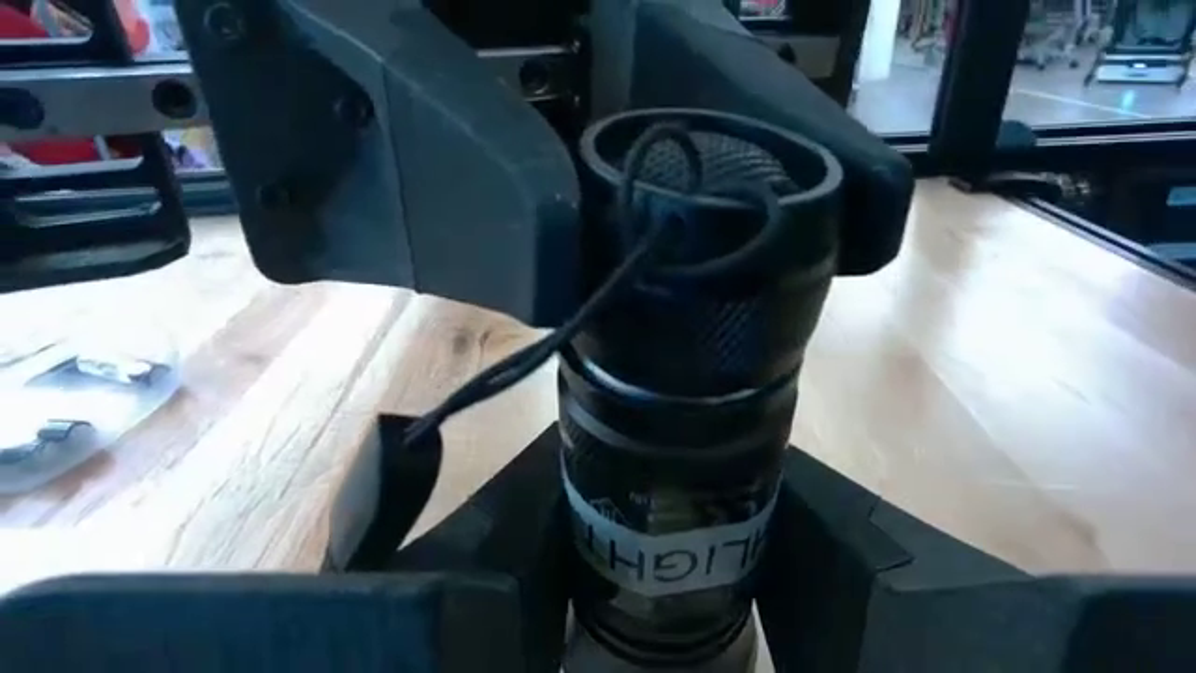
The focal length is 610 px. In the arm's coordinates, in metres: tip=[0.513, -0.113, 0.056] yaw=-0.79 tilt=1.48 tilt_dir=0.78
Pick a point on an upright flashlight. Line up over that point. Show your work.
Upright flashlight: pixel (690, 356)
Where the gripper would land: below the picture
Offset right in the picture ≈ 0.001 m
Offset up in the picture ≈ -0.037 m, ignoring height (the point only appears above the landing spot because of the viewpoint)
Picture right, in the arm's axes = (cos(yaw), sin(yaw)) = (cos(-0.79), sin(-0.79)) = (0.704, -0.710)
Picture up, in the arm's axes = (-sin(yaw), cos(yaw)) = (0.710, 0.704)
Move = offset right * picture right + offset up * picture up = 0.001 * (0.704, -0.710) + (-0.037) * (0.710, 0.704) = (-0.026, -0.027) m
Goal = tip + move = (0.513, -0.113) + (-0.026, -0.027) = (0.487, -0.140) m
Length of the move = sqrt((-0.026)^2 + (-0.027)^2) = 0.037 m
Lined up before the move (within 0.02 m)? 0.037 >= 0.02, so no
